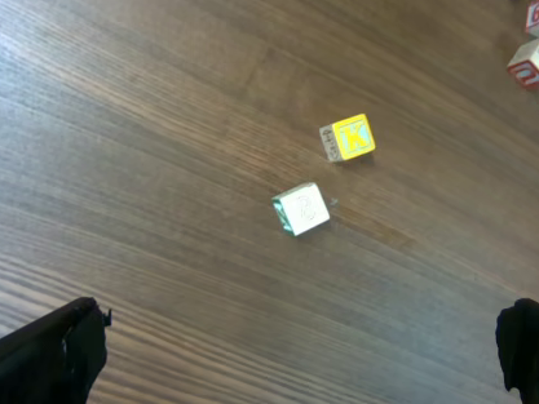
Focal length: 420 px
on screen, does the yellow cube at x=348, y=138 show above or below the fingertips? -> Above.
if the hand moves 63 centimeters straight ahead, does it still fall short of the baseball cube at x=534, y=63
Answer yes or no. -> No.
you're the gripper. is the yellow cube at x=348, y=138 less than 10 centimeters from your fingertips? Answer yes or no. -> No.
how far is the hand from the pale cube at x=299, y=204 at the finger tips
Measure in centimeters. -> 21.2 centimeters.
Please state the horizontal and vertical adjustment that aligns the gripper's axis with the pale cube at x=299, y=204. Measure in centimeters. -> Left: 0.7 centimeters; down: 8.4 centimeters.
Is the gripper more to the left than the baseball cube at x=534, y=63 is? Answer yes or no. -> Yes.
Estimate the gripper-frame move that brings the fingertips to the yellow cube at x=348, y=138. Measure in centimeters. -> Right: 3.0 centimeters; down: 4.6 centimeters; forward: 23.0 centimeters.
